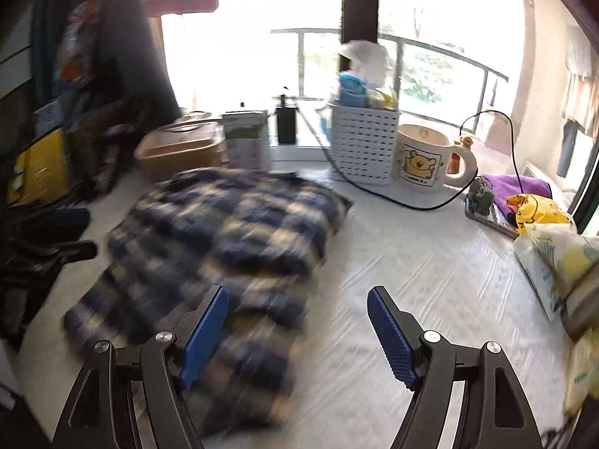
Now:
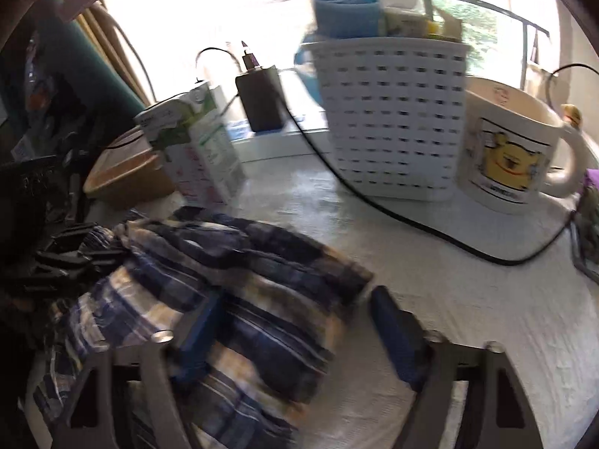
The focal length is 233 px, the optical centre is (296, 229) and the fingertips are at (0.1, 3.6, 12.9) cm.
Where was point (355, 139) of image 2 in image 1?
[344, 151]
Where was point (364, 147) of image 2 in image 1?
[347, 155]
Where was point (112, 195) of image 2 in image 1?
[156, 166]
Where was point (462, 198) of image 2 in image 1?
[395, 185]
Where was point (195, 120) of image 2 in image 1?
[263, 127]
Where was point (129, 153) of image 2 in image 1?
[185, 138]
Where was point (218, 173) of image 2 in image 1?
[263, 160]
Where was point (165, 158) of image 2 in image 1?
[228, 145]
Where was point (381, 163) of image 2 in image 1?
[354, 164]
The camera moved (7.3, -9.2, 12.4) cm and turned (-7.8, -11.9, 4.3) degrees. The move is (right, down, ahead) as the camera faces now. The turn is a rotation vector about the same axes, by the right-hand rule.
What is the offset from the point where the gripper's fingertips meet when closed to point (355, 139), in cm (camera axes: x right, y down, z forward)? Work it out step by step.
Match in image 1: (344, 151)
Lens distortion: small
Corrected for the turn = (344, 151) rotated by (7.8, 11.9, -4.3) degrees = (394, 101)
Disparity in x = 394 - 355 = 39 px
Pixels from centre = 394 - 296 = 98 px
Depth = (focal length × move right - pixels from centre × move ahead) / disparity = (233 × 7.3 - 98 × 12.4) / 39 = (1700.9 - 1215.2) / 39 = 485.7 / 39 = 12.5 cm
Right of the camera ≈ 3.5 cm
Down from the camera ≈ -5.3 cm
Offset = (right, down, depth) - fingertips = (3.5, -5.3, 12.5) - (0.1, 3.6, 12.9) = (3.4, -8.9, -0.4) cm
Would closing now pinch that exact spot? no
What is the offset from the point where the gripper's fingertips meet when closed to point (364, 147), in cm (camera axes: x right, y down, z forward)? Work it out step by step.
Match in image 1: (347, 155)
Lens distortion: too large to triangulate
Estimated depth ≈ 12.6 cm
Right of the camera ≈ 3.9 cm
Down from the camera ≈ -4.8 cm
Offset = (right, down, depth) - fingertips = (3.9, -4.8, 12.6) - (0.1, 3.6, 12.9) = (3.8, -8.4, -0.3) cm
Would closing now pinch that exact spot? no
